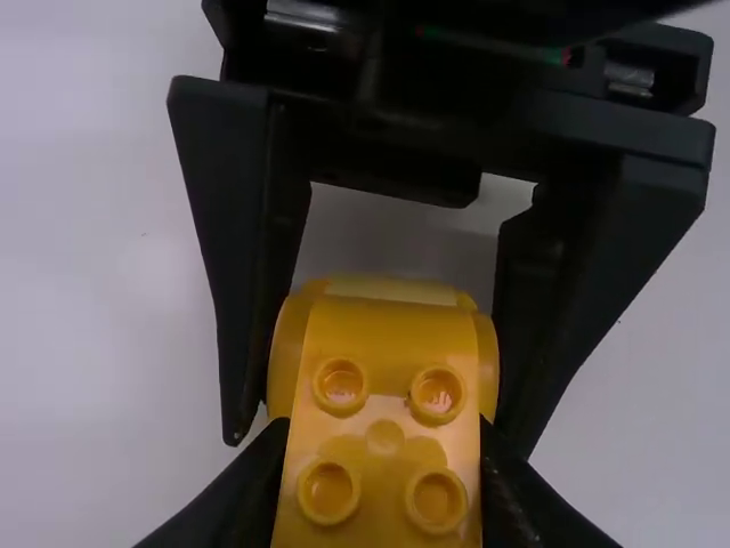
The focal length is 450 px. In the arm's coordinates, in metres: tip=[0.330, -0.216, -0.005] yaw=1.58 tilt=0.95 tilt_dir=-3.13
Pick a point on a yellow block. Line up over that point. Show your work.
Yellow block: pixel (384, 377)
Spot straight below the gripper: (377, 440)
Error right in the image: about 0.001 m
Error up in the image: about 0.008 m
Image right, in the arm's axes = (cos(yaw), sin(yaw)) = (cos(1.58), sin(1.58)) = (-0.009, 1.000)
Image up, in the arm's axes = (-sin(yaw), cos(yaw)) = (-1.000, -0.009)
Move = error right * image right + error up * image up = 0.001 * (-0.009, 1.000) + 0.008 * (-1.000, -0.009) = (-0.008, 0.001) m
Goal = tip + move = (0.330, -0.216) + (-0.008, 0.001) = (0.322, -0.215) m
Distance to move = sqrt((-0.008)^2 + 0.001^2) = 0.008 m
Already lined up (within 0.02 m)? 0.008 < 0.02, so yes
